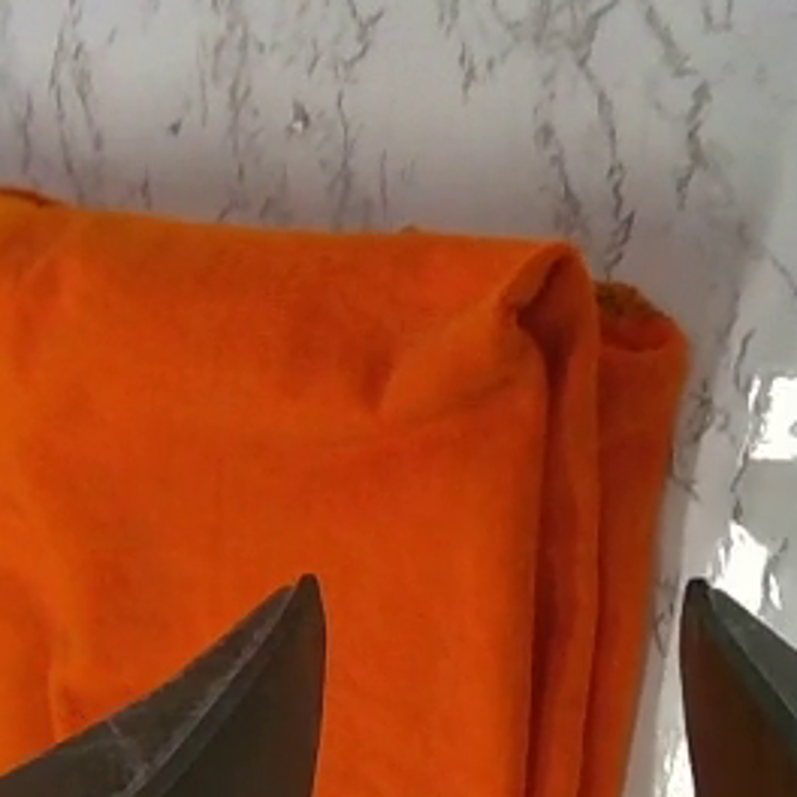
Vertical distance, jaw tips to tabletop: 5.4 cm.
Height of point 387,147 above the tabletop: 0.0 cm.
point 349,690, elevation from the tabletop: 2.5 cm.
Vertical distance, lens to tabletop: 17.3 cm.
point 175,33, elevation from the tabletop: 0.0 cm.
